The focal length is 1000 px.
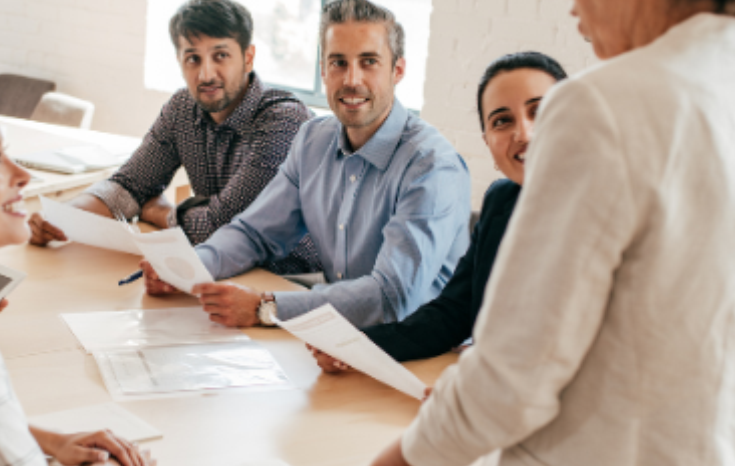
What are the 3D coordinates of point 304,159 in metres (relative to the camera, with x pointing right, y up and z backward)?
(-0.16, 0.18, -2.50)

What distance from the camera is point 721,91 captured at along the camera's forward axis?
844mm

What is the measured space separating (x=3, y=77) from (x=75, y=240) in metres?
2.88

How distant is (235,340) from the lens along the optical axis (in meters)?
1.84

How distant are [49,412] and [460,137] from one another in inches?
90.3

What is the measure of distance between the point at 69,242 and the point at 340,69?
80 centimetres

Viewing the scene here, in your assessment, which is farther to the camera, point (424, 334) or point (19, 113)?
point (19, 113)

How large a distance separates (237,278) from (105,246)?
34cm

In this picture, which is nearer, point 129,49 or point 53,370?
point 53,370

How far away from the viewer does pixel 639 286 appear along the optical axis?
838 millimetres

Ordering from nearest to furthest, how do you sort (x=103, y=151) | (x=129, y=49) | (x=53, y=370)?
(x=53, y=370) < (x=103, y=151) < (x=129, y=49)

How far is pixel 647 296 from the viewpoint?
84 cm

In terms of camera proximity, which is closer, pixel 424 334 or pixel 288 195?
pixel 424 334

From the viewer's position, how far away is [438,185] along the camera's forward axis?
2.18 metres

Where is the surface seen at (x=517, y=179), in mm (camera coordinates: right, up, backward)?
(277, 99, -1897)

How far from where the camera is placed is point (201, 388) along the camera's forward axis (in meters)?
1.60

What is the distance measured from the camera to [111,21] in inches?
187

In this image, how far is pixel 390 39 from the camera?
2.42 m

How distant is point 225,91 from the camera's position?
283cm

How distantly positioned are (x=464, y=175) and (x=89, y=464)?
1.23 m

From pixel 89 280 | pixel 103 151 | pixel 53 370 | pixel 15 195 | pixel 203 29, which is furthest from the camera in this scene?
pixel 103 151

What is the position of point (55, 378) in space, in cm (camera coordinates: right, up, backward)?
(-51, -24, -160)

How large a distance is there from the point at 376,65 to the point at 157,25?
2579 mm
